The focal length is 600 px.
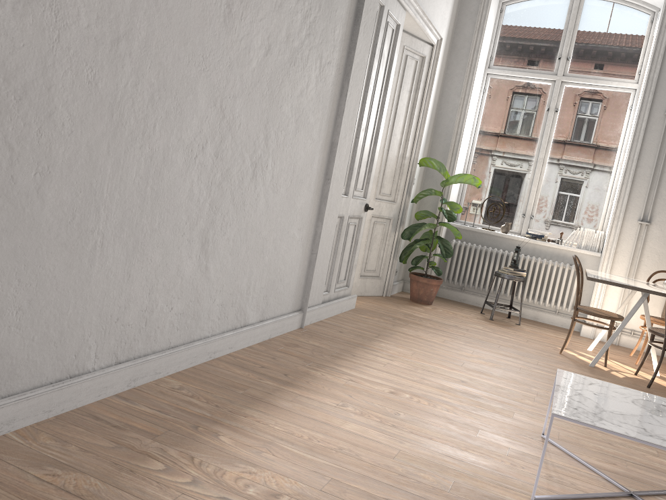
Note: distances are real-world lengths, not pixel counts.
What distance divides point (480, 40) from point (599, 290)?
3.16m

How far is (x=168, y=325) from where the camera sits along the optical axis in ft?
10.2

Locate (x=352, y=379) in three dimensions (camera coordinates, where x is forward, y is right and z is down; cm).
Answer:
(368, 12, 79)

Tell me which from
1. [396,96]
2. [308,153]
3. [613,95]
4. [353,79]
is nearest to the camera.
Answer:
[308,153]

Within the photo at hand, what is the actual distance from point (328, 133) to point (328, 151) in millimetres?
148

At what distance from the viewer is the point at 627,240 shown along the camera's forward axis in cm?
650

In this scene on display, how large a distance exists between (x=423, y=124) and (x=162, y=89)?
14.4ft

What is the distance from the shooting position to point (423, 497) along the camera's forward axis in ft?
7.80

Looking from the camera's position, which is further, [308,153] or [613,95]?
[613,95]

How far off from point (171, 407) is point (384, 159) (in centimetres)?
419

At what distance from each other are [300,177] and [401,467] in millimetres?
2200

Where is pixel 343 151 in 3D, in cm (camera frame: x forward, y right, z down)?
(478, 8, -78)

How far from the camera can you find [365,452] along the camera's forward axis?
2684mm

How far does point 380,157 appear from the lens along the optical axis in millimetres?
6289

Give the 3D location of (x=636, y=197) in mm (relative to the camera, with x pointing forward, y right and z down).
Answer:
(6453, 3264, -569)

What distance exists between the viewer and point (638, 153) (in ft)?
21.0

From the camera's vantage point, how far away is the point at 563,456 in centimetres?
308

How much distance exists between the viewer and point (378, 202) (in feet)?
21.1

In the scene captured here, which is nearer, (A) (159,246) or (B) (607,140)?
(A) (159,246)

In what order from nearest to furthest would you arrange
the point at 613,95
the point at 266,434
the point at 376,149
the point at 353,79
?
the point at 266,434 → the point at 353,79 → the point at 376,149 → the point at 613,95

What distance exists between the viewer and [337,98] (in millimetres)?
4450

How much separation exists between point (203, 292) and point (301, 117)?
1.39 metres
